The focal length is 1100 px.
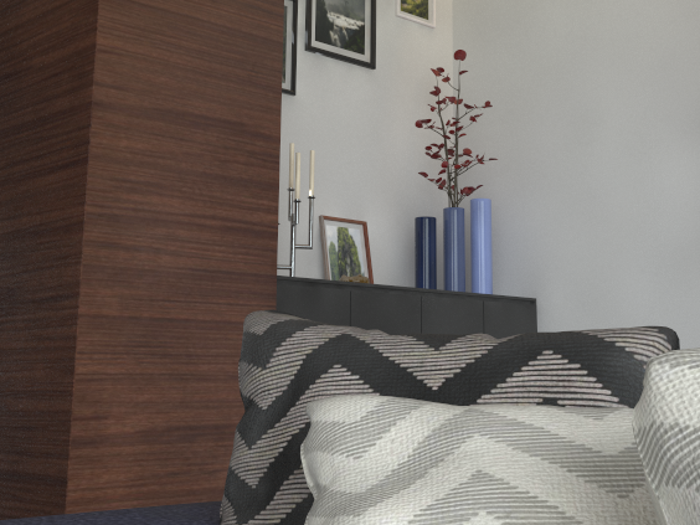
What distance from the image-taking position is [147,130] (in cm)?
266

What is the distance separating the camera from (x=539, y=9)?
3801 millimetres

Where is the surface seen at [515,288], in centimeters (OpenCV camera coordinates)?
(57, 9, 379)

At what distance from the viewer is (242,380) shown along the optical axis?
1.03m

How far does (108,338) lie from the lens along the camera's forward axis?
2.56 m

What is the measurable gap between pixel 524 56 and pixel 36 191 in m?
1.86

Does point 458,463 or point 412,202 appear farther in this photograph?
point 412,202

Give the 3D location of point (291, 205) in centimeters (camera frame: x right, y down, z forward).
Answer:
(-17, -17, 326)

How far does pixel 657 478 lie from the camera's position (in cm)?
59

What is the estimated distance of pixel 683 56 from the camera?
132 inches

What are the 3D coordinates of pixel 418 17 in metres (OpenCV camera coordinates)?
(0.25, -0.90, 3.99)

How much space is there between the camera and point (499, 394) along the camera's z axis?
0.92 meters

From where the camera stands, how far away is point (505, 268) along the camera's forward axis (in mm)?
3830

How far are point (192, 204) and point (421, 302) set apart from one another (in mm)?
869

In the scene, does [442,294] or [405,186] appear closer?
[442,294]

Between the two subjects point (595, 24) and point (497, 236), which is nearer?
point (595, 24)

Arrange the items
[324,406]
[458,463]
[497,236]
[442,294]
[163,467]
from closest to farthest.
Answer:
[458,463], [324,406], [163,467], [442,294], [497,236]

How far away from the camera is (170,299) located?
8.78ft

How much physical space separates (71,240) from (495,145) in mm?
1803

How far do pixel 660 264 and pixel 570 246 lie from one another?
36 centimetres

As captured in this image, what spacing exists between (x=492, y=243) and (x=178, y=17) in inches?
62.0

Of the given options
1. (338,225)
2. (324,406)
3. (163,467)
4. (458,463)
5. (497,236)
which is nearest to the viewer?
(458,463)

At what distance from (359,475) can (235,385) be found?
203 centimetres
